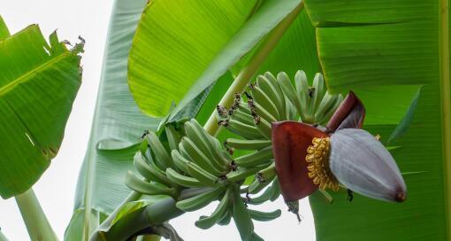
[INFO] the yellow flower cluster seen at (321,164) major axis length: 0.09 m
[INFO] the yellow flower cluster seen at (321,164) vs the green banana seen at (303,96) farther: the green banana
